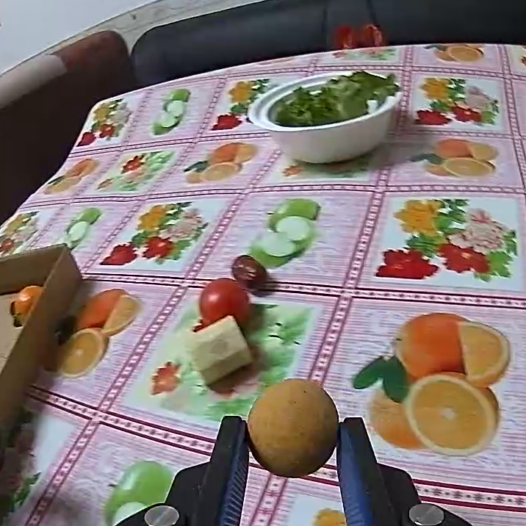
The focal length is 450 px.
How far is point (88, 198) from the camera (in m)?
0.49
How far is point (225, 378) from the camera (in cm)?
25.4
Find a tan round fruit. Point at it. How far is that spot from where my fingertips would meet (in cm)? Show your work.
Where the fingertips would meet: pixel (292, 439), depth: about 12.9 cm
Tan round fruit: pixel (295, 416), depth: about 11.2 cm
Ahead = object depth - fingertip depth = 11.2 - 12.9 = -1.7 cm
Right of the fingertips: about 0.1 cm
Down from the fingertips: about -1.1 cm
Total distance = sqrt(ahead^2 + right^2 + down^2) = sqrt((-1.7)^2 + 0.1^2 + (-1.1)^2) = 2.0 cm
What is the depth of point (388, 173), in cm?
37.3
